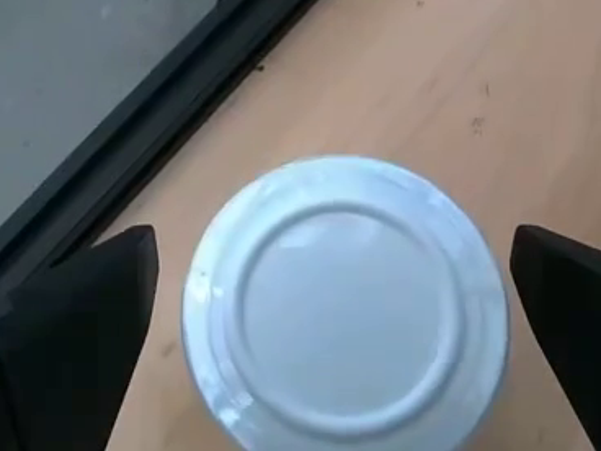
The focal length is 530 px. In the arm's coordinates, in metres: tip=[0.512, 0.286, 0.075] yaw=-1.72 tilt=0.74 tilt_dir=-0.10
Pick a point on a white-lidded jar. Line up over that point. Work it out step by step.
White-lidded jar: at (348, 306)
Spot straight below the gripper: (334, 258)
Offset right in the image ≈ 0.000 m
Offset up in the image ≈ -0.015 m
Image right, in the arm's axes = (cos(yaw), sin(yaw)) = (cos(-1.72), sin(-1.72)) = (-0.149, -0.989)
Image up, in the arm's axes = (-sin(yaw), cos(yaw)) = (0.989, -0.149)
Move = offset right × image right + offset up × image up = 0.000 × (-0.149, -0.989) + (-0.015) × (0.989, -0.149) = (-0.015, 0.002) m
New position = tip + move = (0.512, 0.286) + (-0.015, 0.002) = (0.497, 0.288) m
Length of the move = √((-0.015)² + 0.002²) = 0.015 m
Lined up to begin with (within 0.02 m)? 0.015 < 0.02, so yes
